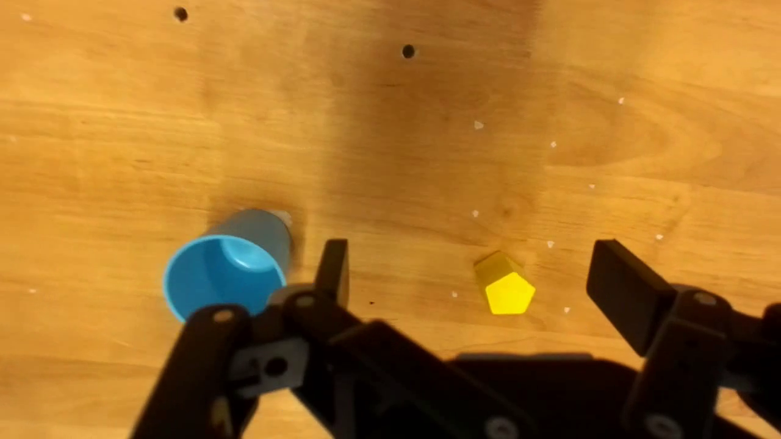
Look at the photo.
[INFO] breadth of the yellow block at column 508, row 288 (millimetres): 31
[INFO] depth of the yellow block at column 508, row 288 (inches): 14.0
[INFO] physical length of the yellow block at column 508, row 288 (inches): 2.1
